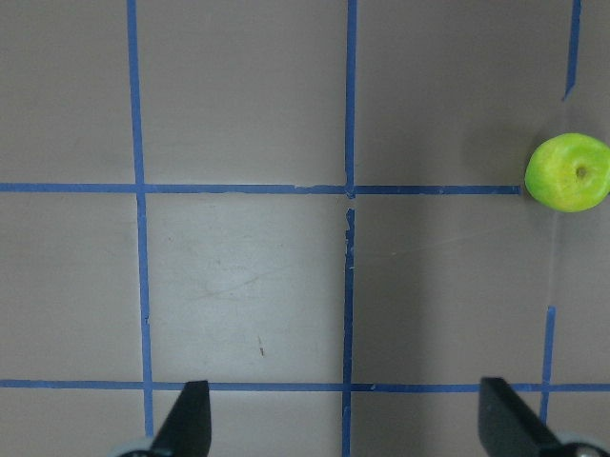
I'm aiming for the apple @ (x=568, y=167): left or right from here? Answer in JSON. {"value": "right"}
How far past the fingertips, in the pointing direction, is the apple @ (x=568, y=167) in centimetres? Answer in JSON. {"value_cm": 29.0}
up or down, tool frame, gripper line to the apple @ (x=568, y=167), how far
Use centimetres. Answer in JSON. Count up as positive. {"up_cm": 8.8}
